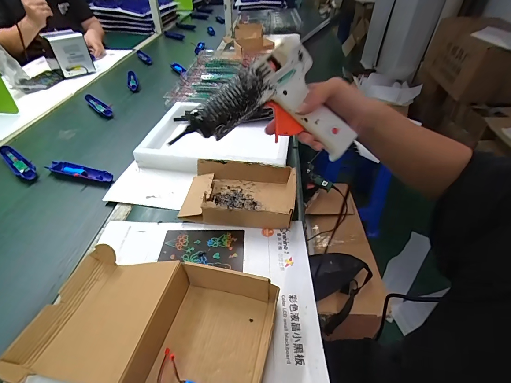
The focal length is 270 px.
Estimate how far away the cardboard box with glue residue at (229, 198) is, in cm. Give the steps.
Opposite edges: (188, 189), (296, 198)
Physical size ~ 22.1 cm
Size in the image = sqrt((296 - 188)**2 + (198 - 189)**2) = 108 px
Distance = focal length * physical size / size in the image = 270 * 22.1 / 108 = 55.2 cm
